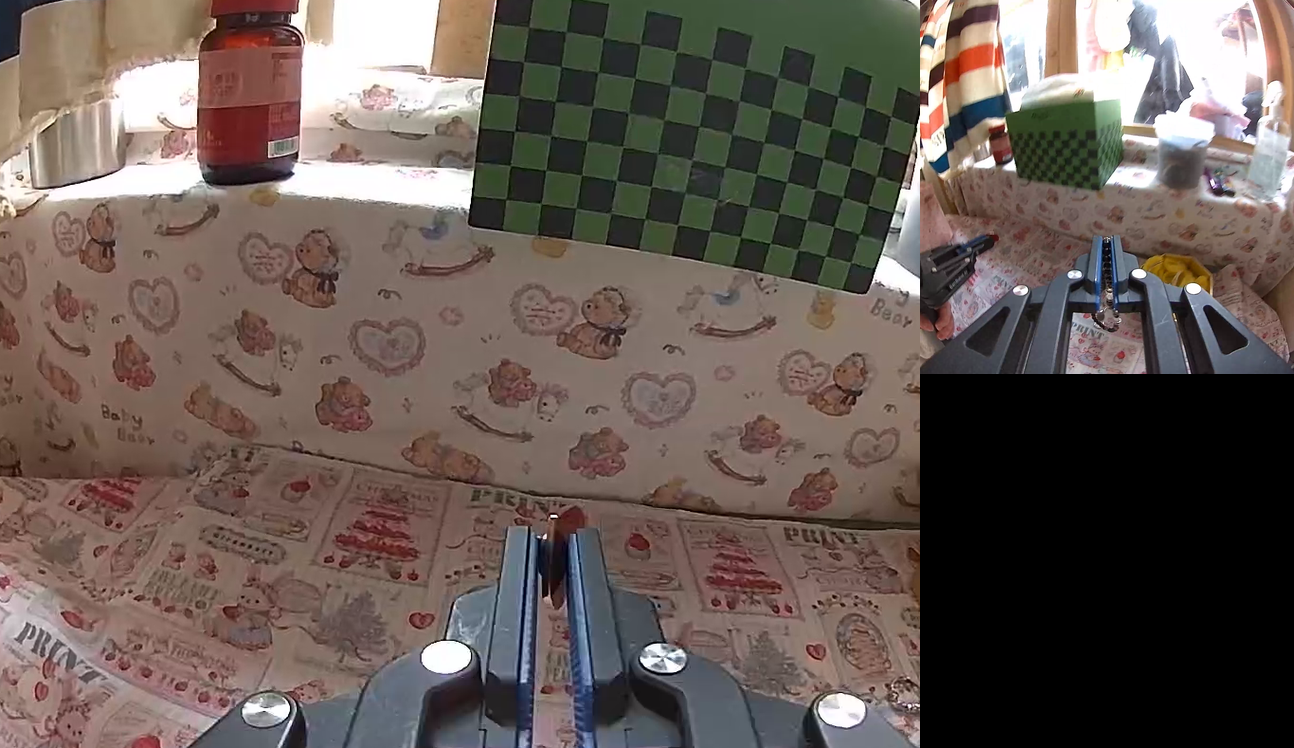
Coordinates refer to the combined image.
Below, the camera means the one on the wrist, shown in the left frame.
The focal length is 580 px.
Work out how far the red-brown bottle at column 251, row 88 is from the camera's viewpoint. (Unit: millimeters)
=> approx. 246mm
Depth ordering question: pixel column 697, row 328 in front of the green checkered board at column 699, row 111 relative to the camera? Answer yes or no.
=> no
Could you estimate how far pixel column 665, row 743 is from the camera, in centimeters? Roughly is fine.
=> approx. 6cm
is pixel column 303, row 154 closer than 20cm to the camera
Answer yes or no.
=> no
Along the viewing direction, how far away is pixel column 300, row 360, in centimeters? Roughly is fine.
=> approx. 28cm
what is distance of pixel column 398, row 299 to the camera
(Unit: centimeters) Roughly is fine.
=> approx. 26cm
